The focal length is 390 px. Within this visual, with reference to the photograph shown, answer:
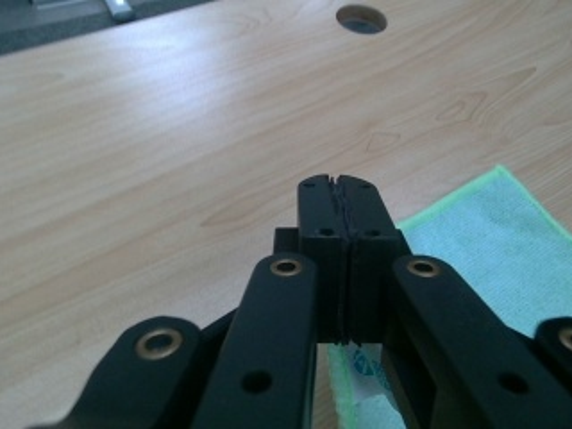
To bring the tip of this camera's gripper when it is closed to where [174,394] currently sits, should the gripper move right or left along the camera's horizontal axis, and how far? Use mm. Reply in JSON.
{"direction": "left", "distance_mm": 31}

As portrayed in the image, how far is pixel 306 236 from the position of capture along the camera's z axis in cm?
8.6

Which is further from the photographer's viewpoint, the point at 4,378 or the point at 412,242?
the point at 412,242

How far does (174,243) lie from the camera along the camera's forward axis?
22.6 centimetres

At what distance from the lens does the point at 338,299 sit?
88 mm

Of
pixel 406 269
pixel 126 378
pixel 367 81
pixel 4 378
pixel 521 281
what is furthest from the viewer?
pixel 367 81

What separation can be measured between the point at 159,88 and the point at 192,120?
42mm

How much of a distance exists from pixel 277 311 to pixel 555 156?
0.30m

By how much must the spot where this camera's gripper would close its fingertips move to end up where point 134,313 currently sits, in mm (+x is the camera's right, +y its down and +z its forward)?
(-93, 49, 92)

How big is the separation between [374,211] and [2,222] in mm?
225

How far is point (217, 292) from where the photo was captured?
0.21 metres

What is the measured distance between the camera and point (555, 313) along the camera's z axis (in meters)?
0.21

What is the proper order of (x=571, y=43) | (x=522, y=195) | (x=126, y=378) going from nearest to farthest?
(x=126, y=378), (x=522, y=195), (x=571, y=43)

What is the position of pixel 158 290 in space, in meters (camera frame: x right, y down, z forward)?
(-0.068, 0.041, 0.211)

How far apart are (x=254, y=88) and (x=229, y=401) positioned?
0.28 m

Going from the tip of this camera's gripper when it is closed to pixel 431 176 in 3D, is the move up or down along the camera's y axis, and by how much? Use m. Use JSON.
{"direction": "up", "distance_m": 0.029}

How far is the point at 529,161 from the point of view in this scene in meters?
0.28

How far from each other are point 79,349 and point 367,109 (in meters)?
0.24

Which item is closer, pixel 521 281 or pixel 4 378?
pixel 4 378

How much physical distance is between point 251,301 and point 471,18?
0.42 m

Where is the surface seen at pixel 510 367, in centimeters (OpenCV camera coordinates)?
(3.2, 2.2, 5.3)

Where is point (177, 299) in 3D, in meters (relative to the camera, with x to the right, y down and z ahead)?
(-0.057, 0.045, 0.208)

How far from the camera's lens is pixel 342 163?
0.26m

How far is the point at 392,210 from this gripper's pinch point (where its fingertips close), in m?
0.14

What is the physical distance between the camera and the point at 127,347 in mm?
62

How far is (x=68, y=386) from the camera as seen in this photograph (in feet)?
0.60

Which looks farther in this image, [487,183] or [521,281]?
[487,183]
